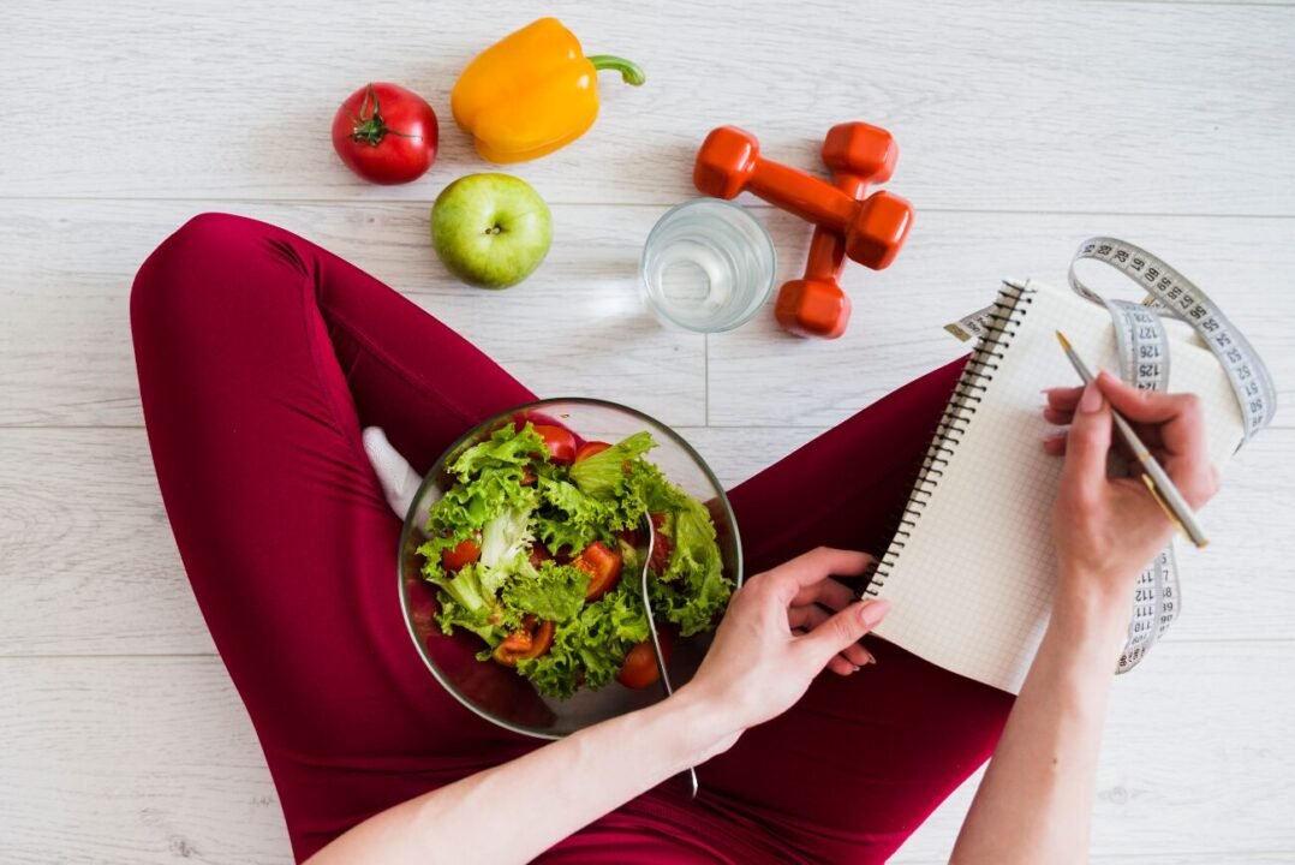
Work out how far the metal fork @ <654, 631> is from the camera's viewpoint. In millimeters, please. Return JSON.
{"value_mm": 791}
What depth does the camera see the orange dumbbell @ <828, 246> at (millimeters)? Return JSON.
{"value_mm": 999}
Work out how far the point at <1253, 27> is from the camera's viewpoint. In millimeters, please. Return JSON.
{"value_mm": 1076}
Give the depth of the glass bowl @ <464, 646> relative to the camera. In millimeters, please. Return JSON.
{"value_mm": 802}
Range to the spiral notebook @ <1010, 487> (millimeters)? Return JSON.
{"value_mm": 811}
Measure how much further back the point at <1271, 84> is relative to the point at <339, 328>. In millimeters, please. Return JSON.
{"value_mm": 165}
